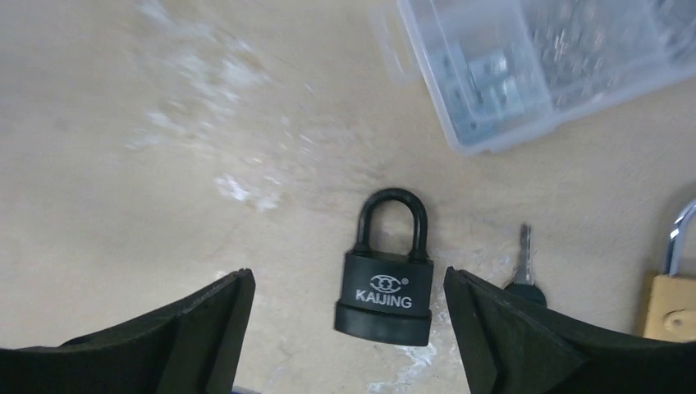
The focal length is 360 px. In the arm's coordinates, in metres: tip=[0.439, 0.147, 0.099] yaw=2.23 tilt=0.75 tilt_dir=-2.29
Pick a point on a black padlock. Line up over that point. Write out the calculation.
Black padlock: pixel (382, 305)
Where the gripper would land: (367, 263)
Error right in the picture ≈ 0.009 m
Error up in the picture ≈ -0.025 m
Picture right, in the arm's axes = (cos(yaw), sin(yaw)) = (cos(2.23), sin(2.23)) = (-0.612, 0.790)
Picture up, in the arm's axes = (-sin(yaw), cos(yaw)) = (-0.790, -0.612)
Move = error right × picture right + error up × picture up = 0.009 × (-0.612, 0.790) + (-0.025) × (-0.790, -0.612) = (0.014, 0.022) m
Target = tip + move = (0.439, 0.147) + (0.014, 0.022) = (0.453, 0.169) m
Distance to move = √(0.014² + 0.022²) = 0.026 m
Lined up to begin with (within 0.02 m)? 0.026 ≥ 0.02, so no
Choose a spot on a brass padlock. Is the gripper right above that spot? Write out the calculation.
Brass padlock: pixel (670, 312)
Where the gripper would land: (367, 263)
Error right in the picture ≈ 0.164 m
Error up in the picture ≈ -0.026 m
Picture right, in the arm's axes = (cos(yaw), sin(yaw)) = (cos(2.23), sin(2.23)) = (-0.612, 0.790)
Picture up, in the arm's axes = (-sin(yaw), cos(yaw)) = (-0.790, -0.612)
Move = error right × picture right + error up × picture up = 0.164 × (-0.612, 0.790) + (-0.026) × (-0.790, -0.612) = (-0.080, 0.145) m
Target = tip + move = (0.439, 0.147) + (-0.080, 0.145) = (0.359, 0.292) m
Distance to move = √((-0.080)² + 0.145²) = 0.166 m
Lined up (within 0.02 m)? 0.166 ≥ 0.02, so no
